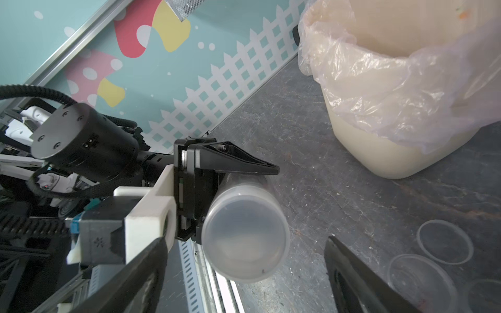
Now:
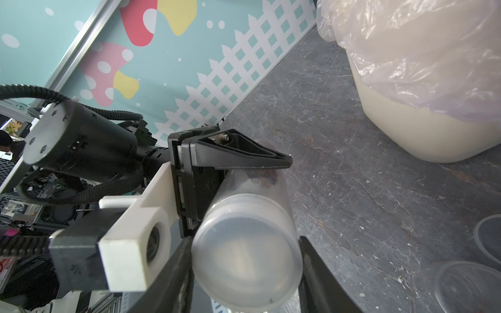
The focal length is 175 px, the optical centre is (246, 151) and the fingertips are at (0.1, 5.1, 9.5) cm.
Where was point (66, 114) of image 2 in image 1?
[81, 115]
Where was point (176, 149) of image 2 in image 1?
[180, 153]
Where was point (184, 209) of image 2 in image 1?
[181, 208]
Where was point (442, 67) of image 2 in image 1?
[384, 106]
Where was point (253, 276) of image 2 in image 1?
[253, 255]
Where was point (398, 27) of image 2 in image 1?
[355, 76]
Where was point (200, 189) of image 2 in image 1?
[198, 190]
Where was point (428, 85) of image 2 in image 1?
[376, 117]
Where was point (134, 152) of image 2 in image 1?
[135, 155]
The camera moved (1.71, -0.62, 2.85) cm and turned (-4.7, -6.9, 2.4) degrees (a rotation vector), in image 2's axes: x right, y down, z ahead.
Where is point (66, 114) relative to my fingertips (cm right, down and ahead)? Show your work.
Match in image 1: (81, 115)
Lens distortion: small
With the camera's turn undone = (81, 115) rotated by (4.7, 6.9, -2.4) degrees = (113, 110)
Shift in x = 113 - 66 = 47 px
Pixels from centre = 113 - 246 = -133 px
Depth = (focal length * move right - pixels from centre * move ahead) / shift = (175 * 1.71 - (-133) * 2.85) / 47 = (299.25 - (-379.05)) / 47 = 678.3 / 47 = 14.4 cm
Right of the camera ~ -14.8 cm
Down from the camera ~ -2.8 cm
From the fingertips = (right, down, depth) - fingertips = (-14.8, -2.8, 14.4) - (0.1, 5.1, 9.5) = (-14.9, -7.9, 4.9) cm
Between the fingers? no
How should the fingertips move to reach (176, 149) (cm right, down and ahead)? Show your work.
Match in image 1: (180, 153)
Lens distortion: small
With the camera's turn undone = (180, 153) rotated by (4.7, 6.9, -2.4) degrees = (203, 141)
Shift in x = 203 - 176 = 27 px
Pixels from centre = 203 - 246 = -43 px
Depth = (focal length * move right - pixels from centre * move ahead) / shift = (175 * 1.71 - (-43) * 2.85) / 27 = (299.25 - (-122.55)) / 27 = 421.8 / 27 = 15.6 cm
Right of the camera = (x - centre x) * depth / focal length = (176 - 246) * 15.6 / 175 = -6.2 cm
Down from the camera = (y - centre y) * depth / focal length = (149 - 151) * 15.6 / 175 = -0.2 cm
From the fingertips = (right, down, depth) - fingertips = (-6.2, -0.2, 15.6) - (0.1, 5.1, 9.5) = (-6.3, -5.3, 6.1) cm
Between the fingers? no
